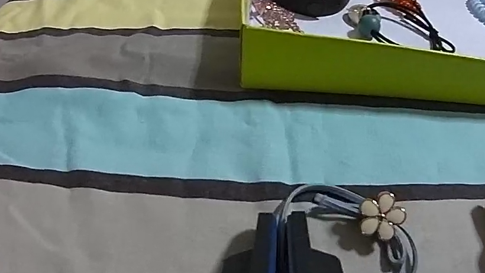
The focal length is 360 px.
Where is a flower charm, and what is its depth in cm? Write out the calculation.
Position in the image: (381, 212)
Endpoints: (361, 231), (397, 204)
Apparent size = √((397 − 361)² + (231 − 204)²) = 45 px
Real size ≈ 1.6 cm
Depth = focal length × real size / apparent size = 360 × 1.6 / 45 = 12.8 cm
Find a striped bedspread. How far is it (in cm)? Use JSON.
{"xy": [85, 166], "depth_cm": 13.4}
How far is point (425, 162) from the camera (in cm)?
15.3
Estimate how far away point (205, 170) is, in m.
0.140
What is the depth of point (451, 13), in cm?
24.2
